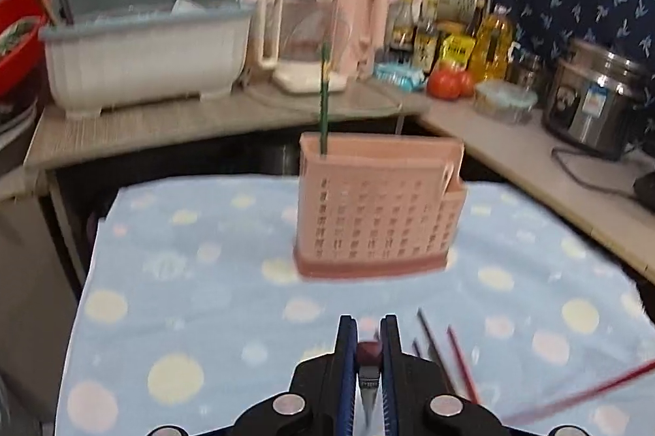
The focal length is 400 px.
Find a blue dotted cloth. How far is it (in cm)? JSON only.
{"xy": [198, 318], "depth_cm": 36.2}
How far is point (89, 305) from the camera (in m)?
0.33
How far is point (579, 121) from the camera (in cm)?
84.5
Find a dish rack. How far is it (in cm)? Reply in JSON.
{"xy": [379, 203], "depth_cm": 40.7}
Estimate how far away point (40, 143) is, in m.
0.49
